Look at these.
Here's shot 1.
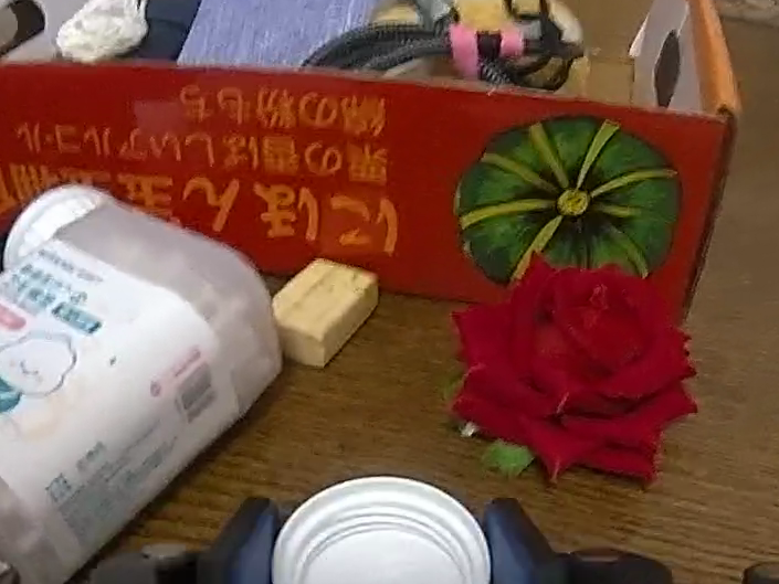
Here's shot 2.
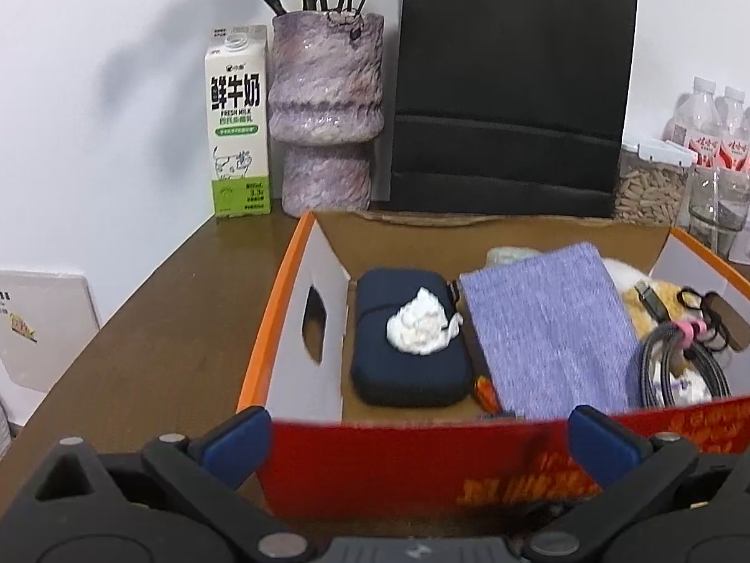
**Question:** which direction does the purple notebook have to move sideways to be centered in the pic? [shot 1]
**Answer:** right

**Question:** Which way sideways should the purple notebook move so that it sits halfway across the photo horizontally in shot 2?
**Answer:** left

